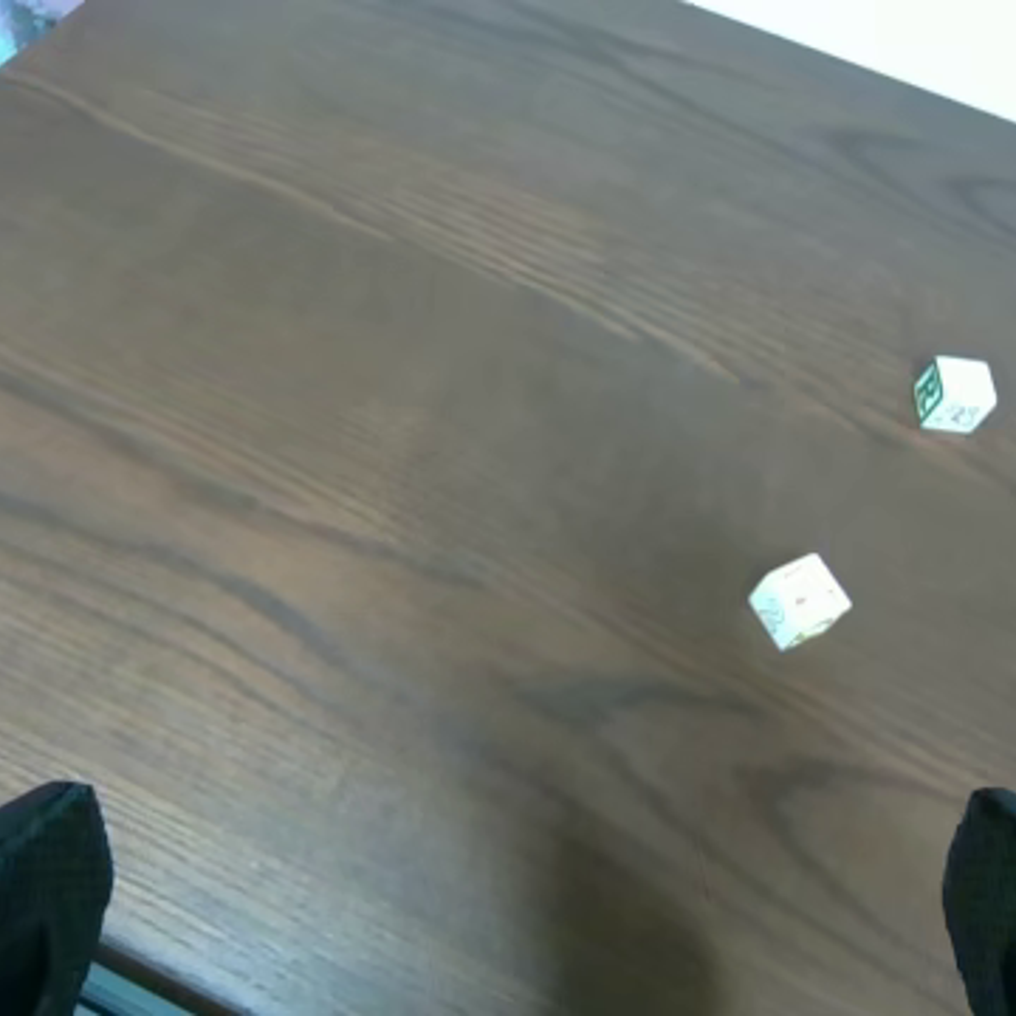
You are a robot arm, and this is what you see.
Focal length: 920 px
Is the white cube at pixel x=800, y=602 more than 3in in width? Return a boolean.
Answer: false
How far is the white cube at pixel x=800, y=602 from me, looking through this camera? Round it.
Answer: approx. 42cm
